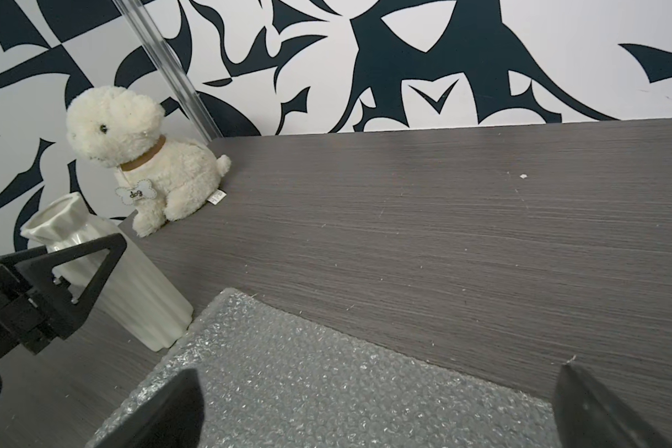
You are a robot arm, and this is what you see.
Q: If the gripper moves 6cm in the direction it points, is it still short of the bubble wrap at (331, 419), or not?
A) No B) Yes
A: B
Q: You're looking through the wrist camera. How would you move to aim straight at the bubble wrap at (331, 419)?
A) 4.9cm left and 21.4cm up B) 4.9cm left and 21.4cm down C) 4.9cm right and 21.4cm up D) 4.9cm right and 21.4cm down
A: B
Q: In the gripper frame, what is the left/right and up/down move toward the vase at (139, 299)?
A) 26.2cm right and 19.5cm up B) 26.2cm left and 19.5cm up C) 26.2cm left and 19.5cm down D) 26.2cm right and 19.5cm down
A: C
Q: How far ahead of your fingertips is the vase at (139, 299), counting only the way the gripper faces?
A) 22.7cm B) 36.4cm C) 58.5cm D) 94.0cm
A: A
